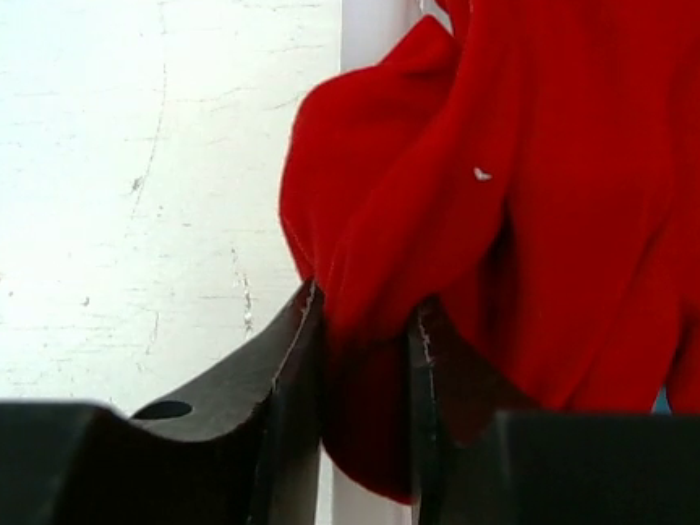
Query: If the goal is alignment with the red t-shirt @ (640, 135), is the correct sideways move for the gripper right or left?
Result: Right.
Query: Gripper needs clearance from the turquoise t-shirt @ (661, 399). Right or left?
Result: Left.
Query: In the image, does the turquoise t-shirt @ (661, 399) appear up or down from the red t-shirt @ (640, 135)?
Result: Down.
